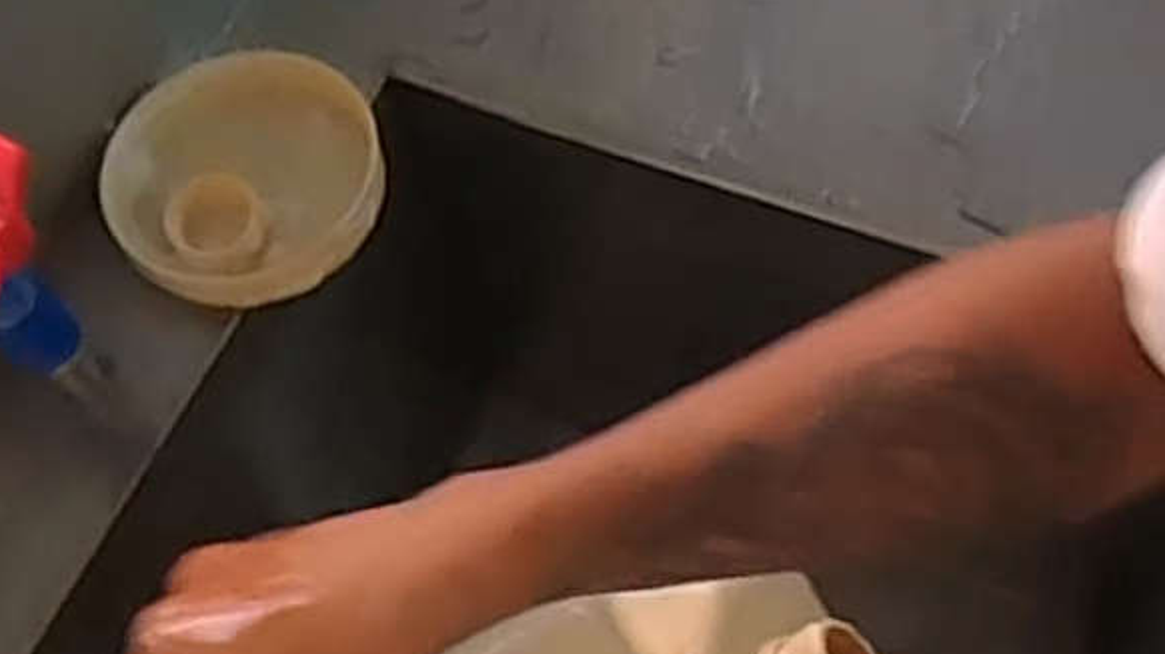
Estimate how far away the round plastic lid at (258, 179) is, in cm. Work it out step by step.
Opposite edges: (97, 179), (385, 179)
Actual span ~ 13.1 cm
Span in pixels = 385 - 97 = 288 px
Focal length ~ 1350 px
Depth = focal length * actual span / span in pixels = 1350 * 13.1 / 288 = 61.4 cm
